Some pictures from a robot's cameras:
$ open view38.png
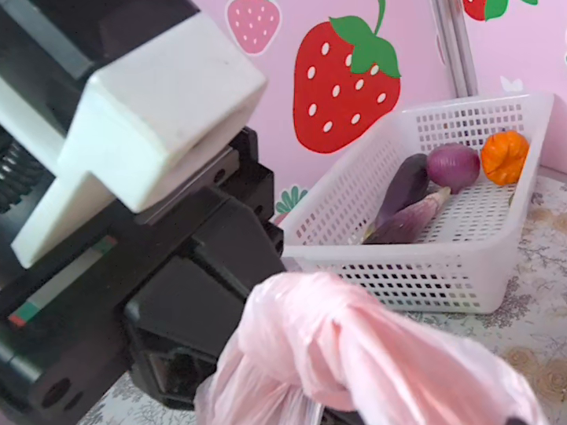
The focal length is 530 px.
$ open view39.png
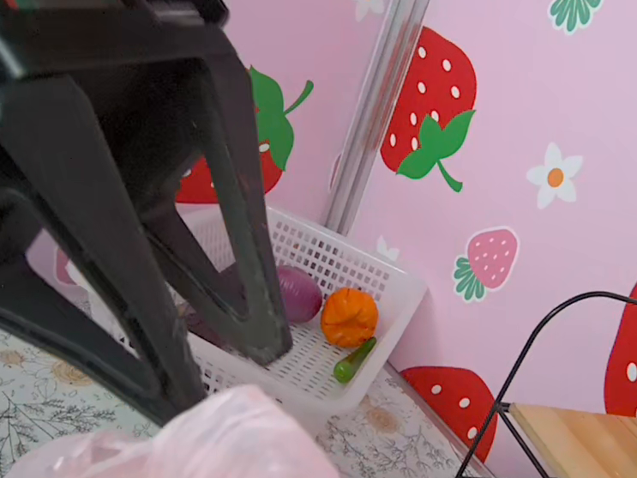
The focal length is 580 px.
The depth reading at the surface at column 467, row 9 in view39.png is 69.7 cm.
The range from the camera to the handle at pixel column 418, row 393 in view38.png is 9.2 cm.
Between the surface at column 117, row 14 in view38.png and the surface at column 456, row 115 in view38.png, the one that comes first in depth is the surface at column 117, row 14 in view38.png.
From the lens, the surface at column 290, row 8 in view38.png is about 69.7 cm away.
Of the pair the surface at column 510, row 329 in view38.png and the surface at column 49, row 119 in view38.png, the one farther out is the surface at column 510, row 329 in view38.png.
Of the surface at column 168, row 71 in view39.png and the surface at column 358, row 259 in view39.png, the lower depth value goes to the surface at column 168, row 71 in view39.png.
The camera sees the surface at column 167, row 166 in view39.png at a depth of 17.1 cm.
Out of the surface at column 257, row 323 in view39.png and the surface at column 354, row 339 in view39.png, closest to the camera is the surface at column 257, row 323 in view39.png.
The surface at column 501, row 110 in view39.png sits 65.0 cm from the camera.
